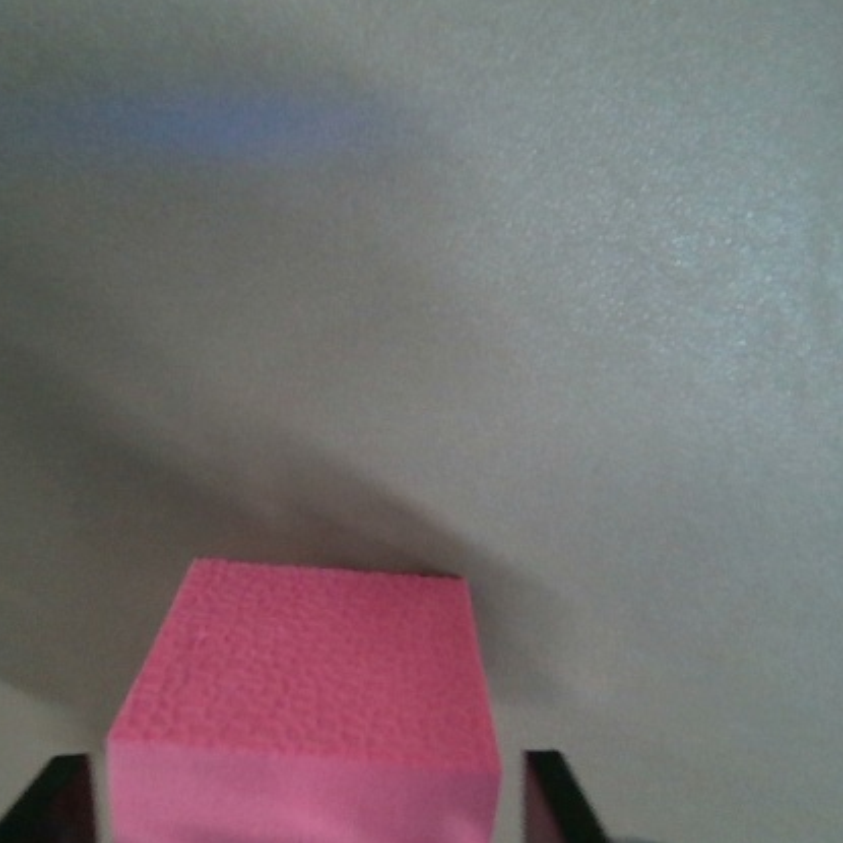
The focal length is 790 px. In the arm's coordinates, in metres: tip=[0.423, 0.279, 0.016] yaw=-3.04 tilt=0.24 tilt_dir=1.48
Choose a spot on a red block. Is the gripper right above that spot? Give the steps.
Red block: pixel (301, 754)
Going straight down, the gripper lands at: (310, 768)
Error right in the image ≈ 0.004 m
Error up in the image ≈ 0.036 m
Image right, in the arm's axes = (cos(yaw), sin(yaw)) = (cos(-3.04), sin(-3.04)) = (-0.995, -0.101)
Image up, in the arm's axes = (-sin(yaw), cos(yaw)) = (0.101, -0.995)
Move = error right × image right + error up × image up = 0.004 × (-0.995, -0.101) + 0.036 × (0.101, -0.995) = (0.000, -0.036) m
Goal = tip + move = (0.423, 0.279) + (0.000, -0.036) = (0.423, 0.243) m
Length of the move = √(0.000² + (-0.036)²) = 0.036 m
Lined up (within 0.02 m)? 0.036 ≥ 0.02, so no
